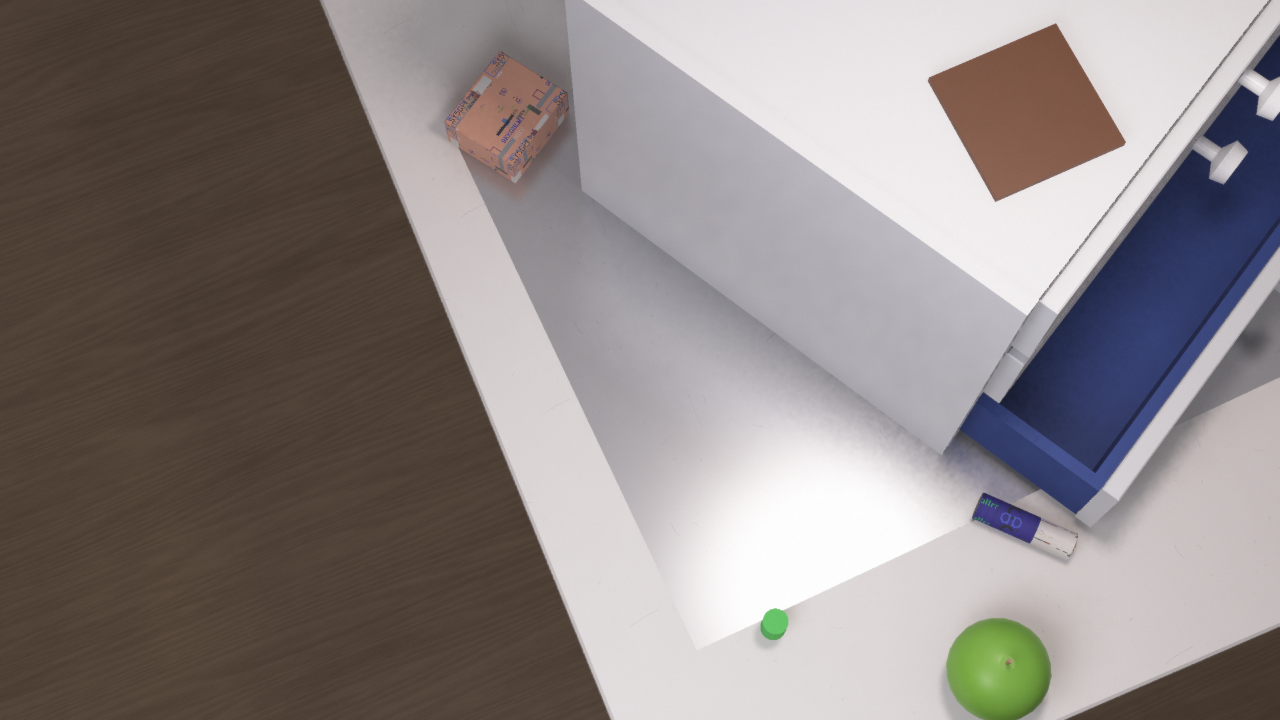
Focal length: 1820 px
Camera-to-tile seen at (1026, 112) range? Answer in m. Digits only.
0.95

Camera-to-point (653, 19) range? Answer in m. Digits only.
0.97

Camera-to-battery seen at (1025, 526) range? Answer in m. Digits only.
1.15

